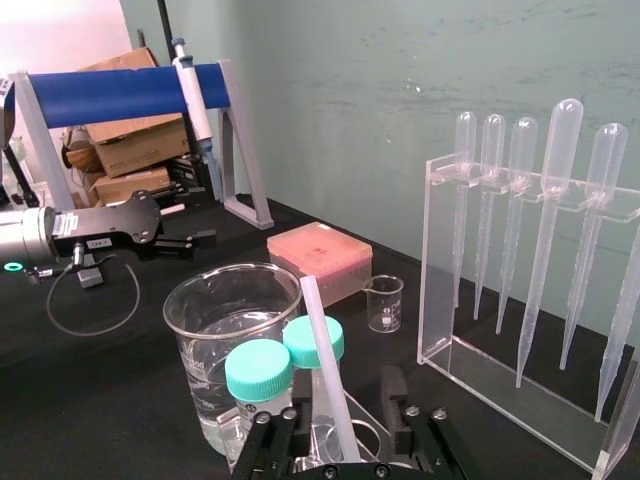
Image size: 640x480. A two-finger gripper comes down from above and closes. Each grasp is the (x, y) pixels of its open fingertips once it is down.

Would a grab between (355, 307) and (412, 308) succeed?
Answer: Yes

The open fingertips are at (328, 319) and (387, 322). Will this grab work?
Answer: No

